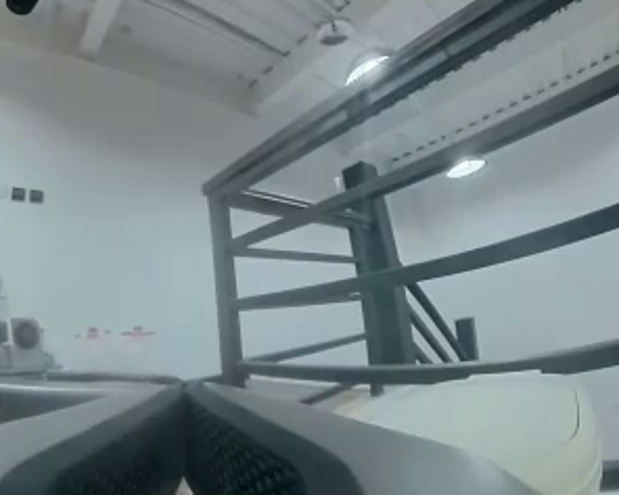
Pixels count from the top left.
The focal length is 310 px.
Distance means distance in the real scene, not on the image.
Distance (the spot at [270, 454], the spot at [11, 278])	227 centimetres
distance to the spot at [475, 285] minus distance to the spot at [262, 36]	118 centimetres
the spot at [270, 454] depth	7 centimetres
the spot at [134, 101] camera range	241 centimetres
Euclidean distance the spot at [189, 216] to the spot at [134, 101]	123 centimetres
